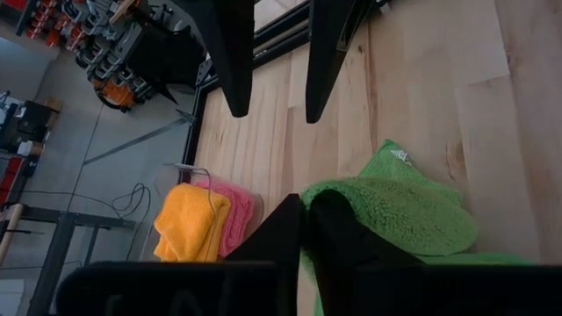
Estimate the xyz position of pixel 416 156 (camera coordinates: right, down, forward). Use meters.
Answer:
(0.142, -0.004, 0.301)

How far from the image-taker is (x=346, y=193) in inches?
3.93

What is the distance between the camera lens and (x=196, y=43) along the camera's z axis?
2415 millimetres

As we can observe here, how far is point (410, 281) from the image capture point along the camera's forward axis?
40mm

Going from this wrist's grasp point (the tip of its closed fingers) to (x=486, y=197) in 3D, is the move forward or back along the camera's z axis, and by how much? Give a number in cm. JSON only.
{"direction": "forward", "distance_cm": 14.0}

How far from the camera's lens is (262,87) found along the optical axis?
1.711 ft

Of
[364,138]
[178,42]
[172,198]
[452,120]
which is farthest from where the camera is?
[178,42]

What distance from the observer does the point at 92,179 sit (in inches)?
133.09

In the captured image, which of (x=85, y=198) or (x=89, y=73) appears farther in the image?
(x=85, y=198)

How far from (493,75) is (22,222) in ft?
9.61

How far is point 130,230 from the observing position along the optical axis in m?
2.45

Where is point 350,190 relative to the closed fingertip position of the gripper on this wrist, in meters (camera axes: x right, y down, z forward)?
(0.014, -0.008, -0.007)

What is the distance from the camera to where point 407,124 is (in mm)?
320

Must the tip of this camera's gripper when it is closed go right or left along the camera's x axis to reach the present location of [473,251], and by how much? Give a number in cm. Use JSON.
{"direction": "right", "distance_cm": 15.5}

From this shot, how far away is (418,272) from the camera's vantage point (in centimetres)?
3.8

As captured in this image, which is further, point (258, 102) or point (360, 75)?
point (258, 102)

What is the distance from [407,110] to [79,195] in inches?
162.86

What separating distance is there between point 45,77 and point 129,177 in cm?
388.8

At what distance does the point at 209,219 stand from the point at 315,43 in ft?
1.00

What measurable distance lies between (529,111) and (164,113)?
2863 millimetres

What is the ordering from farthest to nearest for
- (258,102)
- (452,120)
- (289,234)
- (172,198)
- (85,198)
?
(85,198)
(258,102)
(172,198)
(452,120)
(289,234)

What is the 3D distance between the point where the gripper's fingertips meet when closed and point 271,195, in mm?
314

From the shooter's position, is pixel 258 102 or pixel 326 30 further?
pixel 258 102

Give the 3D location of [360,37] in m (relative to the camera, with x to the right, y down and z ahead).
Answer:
(0.111, -0.177, 0.407)

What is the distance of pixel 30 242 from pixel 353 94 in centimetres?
313.8

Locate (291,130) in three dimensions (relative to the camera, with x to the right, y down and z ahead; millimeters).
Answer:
(14, -46, 438)

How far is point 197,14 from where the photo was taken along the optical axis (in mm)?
130
